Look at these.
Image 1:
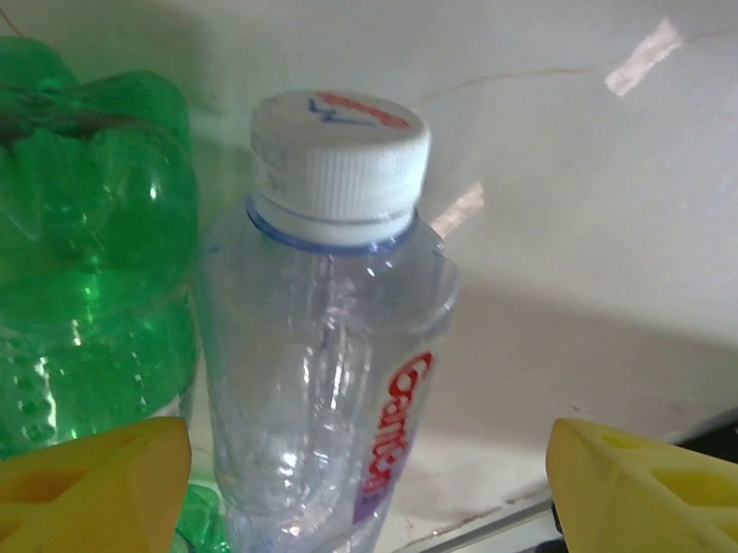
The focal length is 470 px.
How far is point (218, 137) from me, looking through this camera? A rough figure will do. Approx. 4 inches.
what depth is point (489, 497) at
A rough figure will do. Approx. 8 inches.
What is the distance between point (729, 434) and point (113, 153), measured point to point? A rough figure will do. Approx. 8 inches.
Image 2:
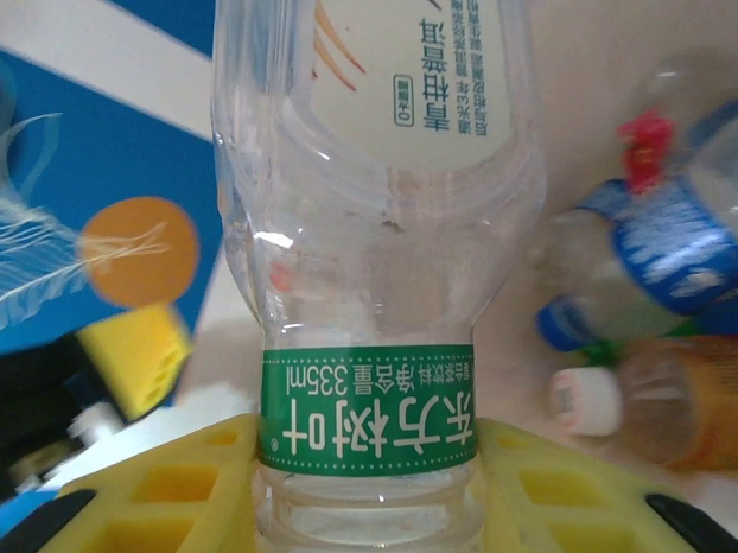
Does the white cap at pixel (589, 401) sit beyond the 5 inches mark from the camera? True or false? True.
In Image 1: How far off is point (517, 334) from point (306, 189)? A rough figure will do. Approx. 4 inches.
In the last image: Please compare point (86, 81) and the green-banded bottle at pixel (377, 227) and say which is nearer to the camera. The green-banded bottle at pixel (377, 227).
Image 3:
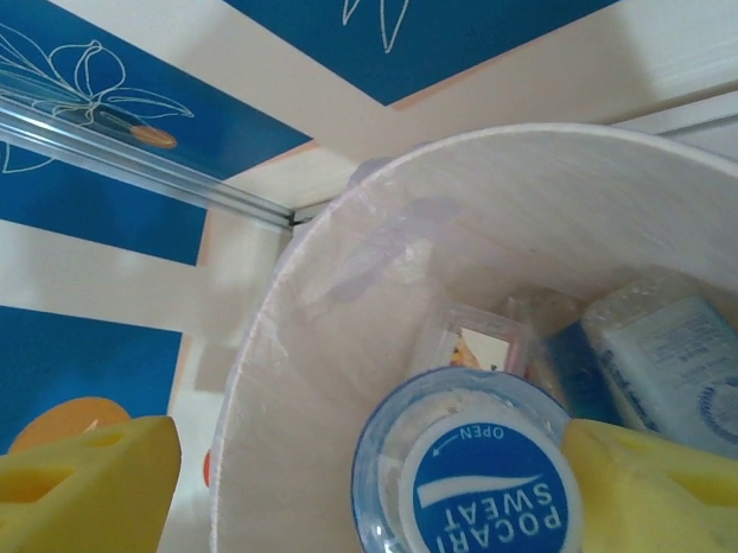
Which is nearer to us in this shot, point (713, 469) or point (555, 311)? Point (713, 469).
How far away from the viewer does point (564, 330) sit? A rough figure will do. Approx. 12 inches.
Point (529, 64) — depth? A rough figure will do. Approx. 15 inches.
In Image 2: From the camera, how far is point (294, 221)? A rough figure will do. Approx. 3 inches.
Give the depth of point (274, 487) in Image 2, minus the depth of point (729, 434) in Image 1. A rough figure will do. -3 inches.
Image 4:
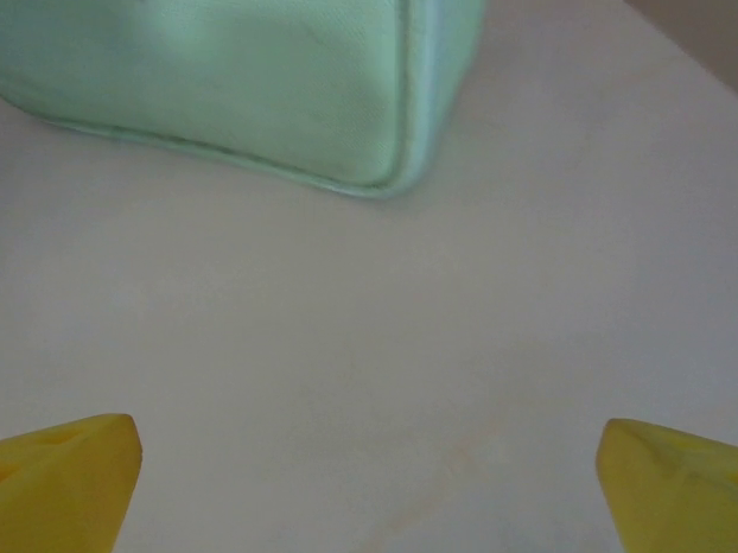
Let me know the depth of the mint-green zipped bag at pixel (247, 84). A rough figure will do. Approx. 7 inches.
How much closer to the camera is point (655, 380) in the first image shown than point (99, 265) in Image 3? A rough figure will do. 20 inches.
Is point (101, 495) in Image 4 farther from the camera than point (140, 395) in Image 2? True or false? False.
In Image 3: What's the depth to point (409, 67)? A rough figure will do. Approx. 16 inches.
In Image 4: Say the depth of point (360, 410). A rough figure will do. Approx. 6 inches.
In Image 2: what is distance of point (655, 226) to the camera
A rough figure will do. Approx. 8 inches.
